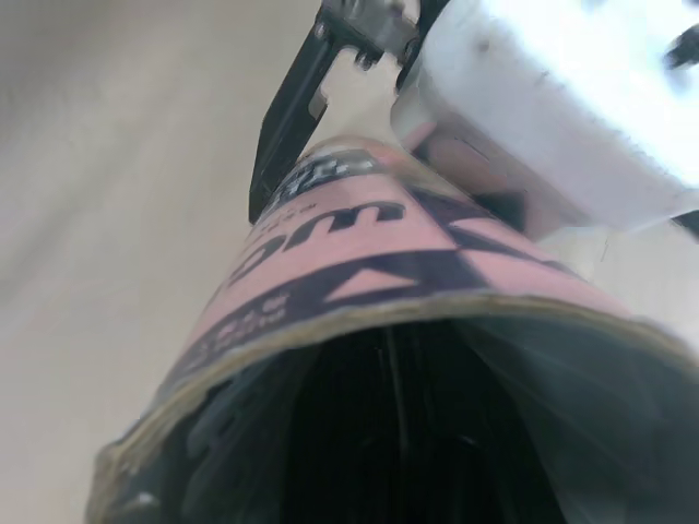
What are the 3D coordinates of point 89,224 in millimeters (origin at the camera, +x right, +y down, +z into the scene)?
(-94, -14, 154)

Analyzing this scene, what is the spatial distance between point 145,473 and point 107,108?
0.147 m

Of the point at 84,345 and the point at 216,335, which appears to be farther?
the point at 84,345

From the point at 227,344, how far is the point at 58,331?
0.136 metres

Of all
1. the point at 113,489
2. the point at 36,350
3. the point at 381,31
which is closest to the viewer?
the point at 113,489

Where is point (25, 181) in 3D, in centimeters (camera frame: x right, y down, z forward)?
(-11.2, -2.9, 14.8)

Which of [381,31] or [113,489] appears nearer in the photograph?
[113,489]

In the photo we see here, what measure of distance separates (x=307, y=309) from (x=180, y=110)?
147 mm

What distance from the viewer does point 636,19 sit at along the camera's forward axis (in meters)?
0.058

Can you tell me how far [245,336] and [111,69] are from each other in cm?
15.7

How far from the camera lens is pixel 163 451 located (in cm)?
5.6

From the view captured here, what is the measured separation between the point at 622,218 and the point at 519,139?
0.020m

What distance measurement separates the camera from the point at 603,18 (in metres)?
0.057

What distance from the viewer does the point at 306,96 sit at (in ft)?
0.430

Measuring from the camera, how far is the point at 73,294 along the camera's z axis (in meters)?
0.152

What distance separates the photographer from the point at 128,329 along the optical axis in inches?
6.20

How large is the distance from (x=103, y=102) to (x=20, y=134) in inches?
1.15

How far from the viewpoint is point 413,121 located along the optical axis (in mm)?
74

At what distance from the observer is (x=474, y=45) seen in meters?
0.056

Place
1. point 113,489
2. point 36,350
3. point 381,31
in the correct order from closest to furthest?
1. point 113,489
2. point 381,31
3. point 36,350

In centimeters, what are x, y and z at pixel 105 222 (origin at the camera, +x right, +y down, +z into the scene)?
(-8.9, -1.5, 15.6)

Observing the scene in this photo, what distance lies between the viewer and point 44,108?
150 mm

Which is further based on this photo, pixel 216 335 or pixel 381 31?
pixel 381 31
